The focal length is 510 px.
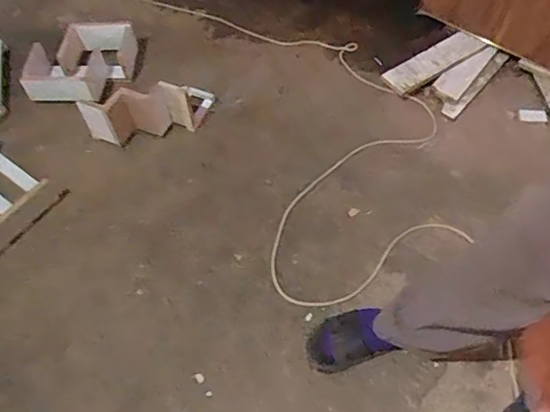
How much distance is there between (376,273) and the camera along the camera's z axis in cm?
125.1

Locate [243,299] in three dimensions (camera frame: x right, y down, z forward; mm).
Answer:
(-75, 226, 1232)

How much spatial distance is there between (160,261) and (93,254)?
164 millimetres

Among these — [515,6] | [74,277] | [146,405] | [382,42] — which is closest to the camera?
[146,405]

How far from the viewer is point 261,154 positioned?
146.6cm

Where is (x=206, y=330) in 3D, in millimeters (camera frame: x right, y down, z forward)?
(-159, 291, 1190)

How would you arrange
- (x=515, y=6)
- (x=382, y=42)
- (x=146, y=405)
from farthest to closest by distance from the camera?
(x=382, y=42)
(x=515, y=6)
(x=146, y=405)

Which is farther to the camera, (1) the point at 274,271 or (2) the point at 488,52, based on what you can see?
(2) the point at 488,52

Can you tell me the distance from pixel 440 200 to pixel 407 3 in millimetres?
673

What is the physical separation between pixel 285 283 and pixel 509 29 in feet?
3.412

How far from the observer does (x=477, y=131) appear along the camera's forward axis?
4.838ft

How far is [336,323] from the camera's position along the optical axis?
1135 mm

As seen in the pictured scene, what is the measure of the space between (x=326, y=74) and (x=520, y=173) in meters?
0.652

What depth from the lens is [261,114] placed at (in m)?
1.570

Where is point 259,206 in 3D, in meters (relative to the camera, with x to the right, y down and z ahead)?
(-0.041, 0.001, 1.374)

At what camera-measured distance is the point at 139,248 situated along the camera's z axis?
128.5cm

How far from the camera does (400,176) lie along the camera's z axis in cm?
141.4

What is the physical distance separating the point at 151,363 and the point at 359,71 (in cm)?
105.9

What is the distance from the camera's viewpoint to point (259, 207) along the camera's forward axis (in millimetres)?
1373

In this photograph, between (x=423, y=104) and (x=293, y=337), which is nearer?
(x=293, y=337)

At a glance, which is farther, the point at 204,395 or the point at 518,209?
the point at 518,209

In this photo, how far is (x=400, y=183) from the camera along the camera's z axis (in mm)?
1404

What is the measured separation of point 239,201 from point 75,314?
19.38 inches
